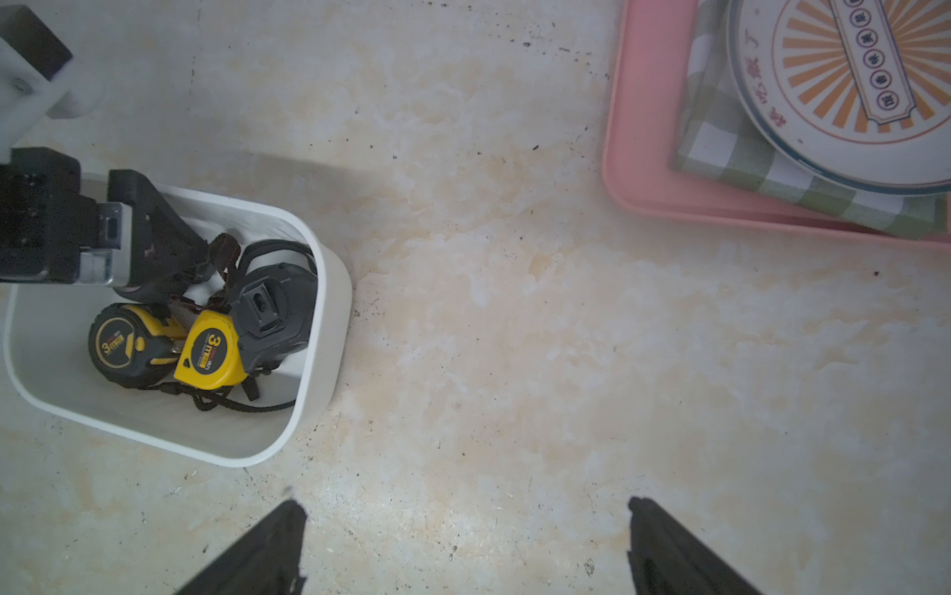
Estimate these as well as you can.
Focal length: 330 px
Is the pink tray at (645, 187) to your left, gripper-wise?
No.
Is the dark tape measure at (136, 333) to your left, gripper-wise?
Yes.
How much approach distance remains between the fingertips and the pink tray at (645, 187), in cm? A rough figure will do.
21 cm.
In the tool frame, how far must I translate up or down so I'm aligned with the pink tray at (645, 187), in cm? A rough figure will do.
6 cm up.
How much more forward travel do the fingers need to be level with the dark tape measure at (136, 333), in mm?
165 mm.
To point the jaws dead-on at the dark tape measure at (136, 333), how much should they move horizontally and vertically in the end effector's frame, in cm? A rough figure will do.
26 cm to the left; 4 cm down.
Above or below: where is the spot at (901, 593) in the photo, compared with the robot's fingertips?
Below.
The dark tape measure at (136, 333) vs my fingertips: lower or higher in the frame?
Higher.
